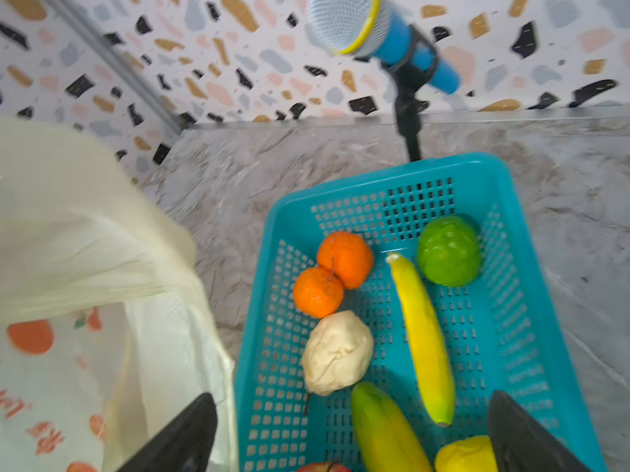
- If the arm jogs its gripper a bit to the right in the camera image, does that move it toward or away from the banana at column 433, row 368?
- toward
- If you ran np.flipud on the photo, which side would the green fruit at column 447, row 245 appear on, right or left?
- right
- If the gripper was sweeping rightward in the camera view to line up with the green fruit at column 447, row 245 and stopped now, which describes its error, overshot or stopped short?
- stopped short
